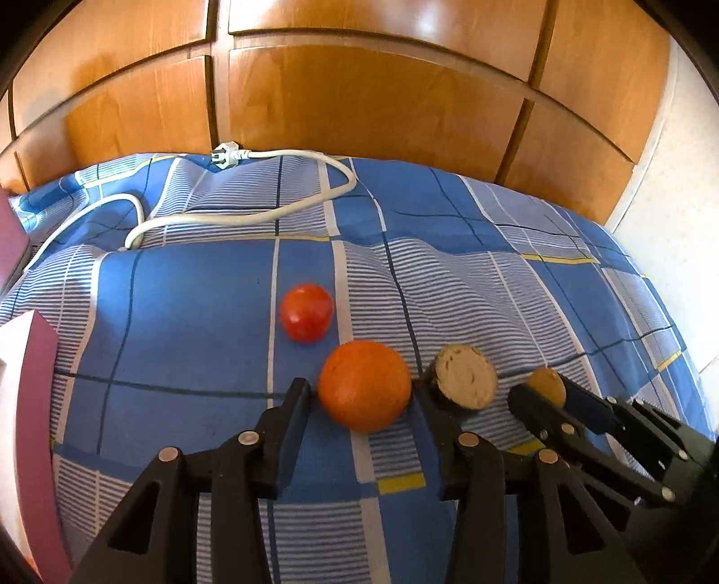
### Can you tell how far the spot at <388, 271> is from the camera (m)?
0.178

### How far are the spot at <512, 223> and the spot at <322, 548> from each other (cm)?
31.9

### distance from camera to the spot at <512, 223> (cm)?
25.6

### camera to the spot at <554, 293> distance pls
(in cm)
19.5

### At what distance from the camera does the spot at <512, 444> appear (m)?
0.116

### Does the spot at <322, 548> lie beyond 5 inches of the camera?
No.

